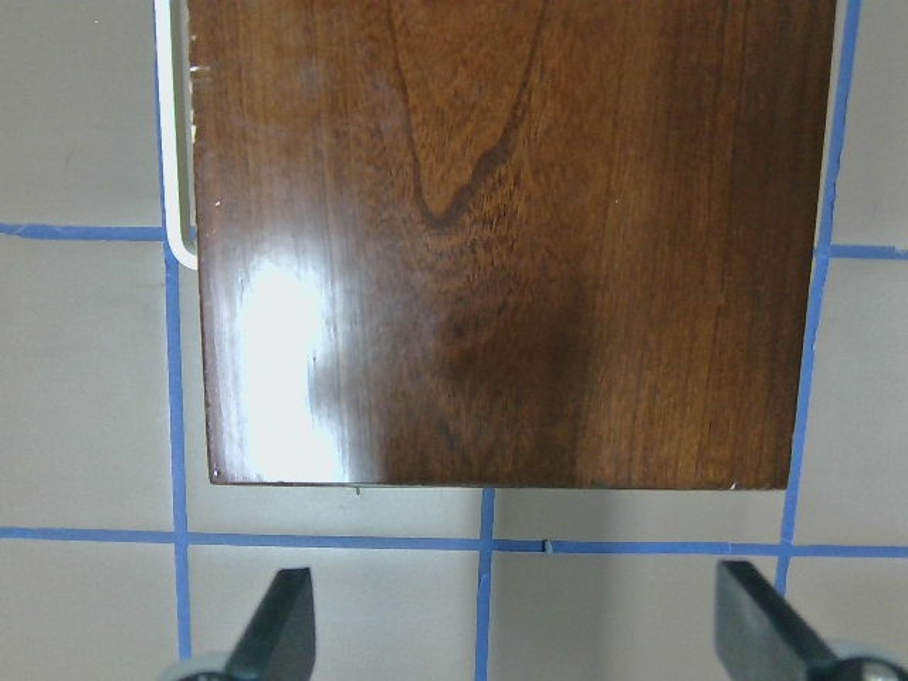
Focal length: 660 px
gripper tip distance to the white handle:
27.6 centimeters
